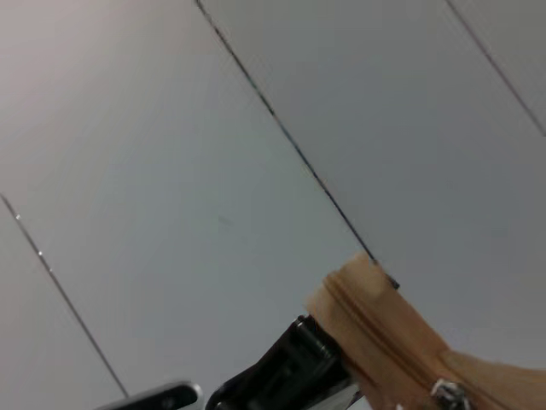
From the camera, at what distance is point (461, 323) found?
0.648 metres

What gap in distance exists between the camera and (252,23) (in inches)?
26.15

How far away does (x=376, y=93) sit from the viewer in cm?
60.1

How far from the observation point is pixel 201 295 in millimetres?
713

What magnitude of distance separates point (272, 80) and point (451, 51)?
0.234 meters

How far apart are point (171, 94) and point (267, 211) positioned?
8.08 inches

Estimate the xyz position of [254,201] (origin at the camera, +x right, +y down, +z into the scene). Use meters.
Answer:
(-0.033, -0.007, 0.711)

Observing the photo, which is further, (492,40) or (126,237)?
(126,237)

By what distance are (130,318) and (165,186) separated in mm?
183

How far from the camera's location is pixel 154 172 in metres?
0.709

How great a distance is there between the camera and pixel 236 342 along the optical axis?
71.3 centimetres

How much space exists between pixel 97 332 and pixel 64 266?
98 mm

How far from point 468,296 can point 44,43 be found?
63.2cm

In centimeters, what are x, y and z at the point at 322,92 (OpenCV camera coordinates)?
(5.4, -14.2, 64.6)

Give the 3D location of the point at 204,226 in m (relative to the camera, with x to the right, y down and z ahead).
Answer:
(-0.104, 0.029, 0.719)

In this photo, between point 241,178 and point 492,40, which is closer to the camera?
point 492,40

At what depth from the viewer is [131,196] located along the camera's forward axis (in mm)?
706

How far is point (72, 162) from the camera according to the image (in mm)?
696

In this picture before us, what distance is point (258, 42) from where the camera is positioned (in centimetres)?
67.0

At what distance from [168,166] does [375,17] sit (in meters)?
0.332
